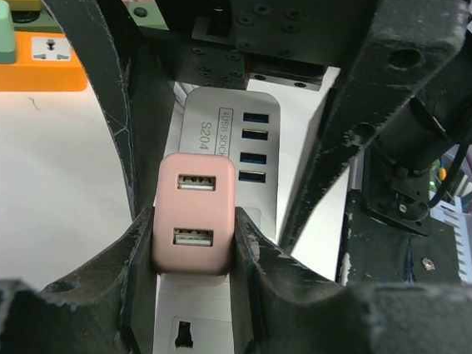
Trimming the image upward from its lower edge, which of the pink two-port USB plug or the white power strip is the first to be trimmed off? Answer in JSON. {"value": "the white power strip"}
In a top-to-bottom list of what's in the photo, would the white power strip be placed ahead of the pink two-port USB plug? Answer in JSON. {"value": "no"}
